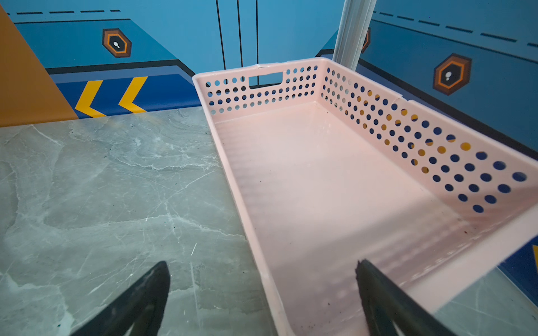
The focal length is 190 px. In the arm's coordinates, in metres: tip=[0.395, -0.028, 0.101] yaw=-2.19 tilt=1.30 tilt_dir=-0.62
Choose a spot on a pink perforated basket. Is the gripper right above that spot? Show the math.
Pink perforated basket: at (357, 176)
Going straight down, the gripper lands at: (264, 276)
Offset right in the picture: about 0.127 m
Offset up in the picture: about 0.146 m
Picture right, in the arm's axes = (cos(yaw), sin(yaw)) = (cos(-2.19), sin(-2.19)) = (-0.580, -0.814)
Picture up, in the arm's axes = (-sin(yaw), cos(yaw)) = (0.814, -0.580)
Move = offset right * picture right + offset up * picture up = 0.127 * (-0.580, -0.814) + 0.146 * (0.814, -0.580) = (0.045, -0.188) m
Target = tip + move = (0.395, -0.028) + (0.045, -0.188) = (0.440, -0.216) m
Length of the move = sqrt(0.045^2 + (-0.188)^2) = 0.193 m
Lined up (within 0.02 m)? 0.193 >= 0.02, so no
